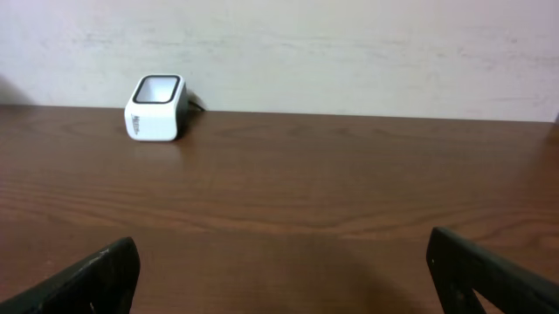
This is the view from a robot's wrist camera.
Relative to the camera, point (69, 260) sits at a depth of 0.283 metres.
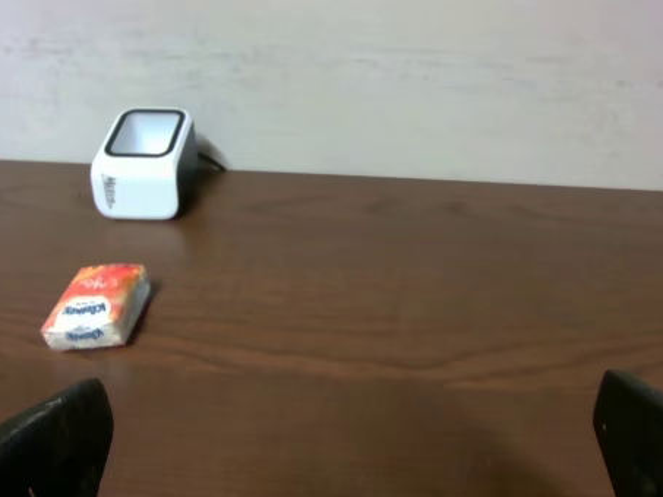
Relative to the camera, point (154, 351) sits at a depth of 0.339 metres.
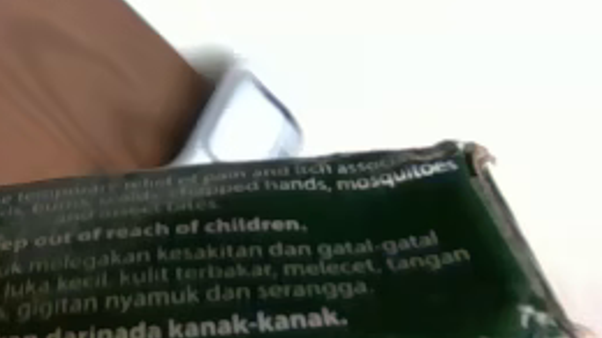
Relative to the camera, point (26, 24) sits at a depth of 0.562 metres.
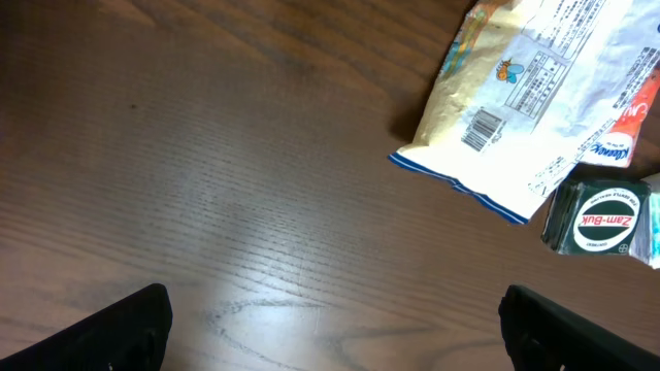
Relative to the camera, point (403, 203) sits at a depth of 0.269 metres.
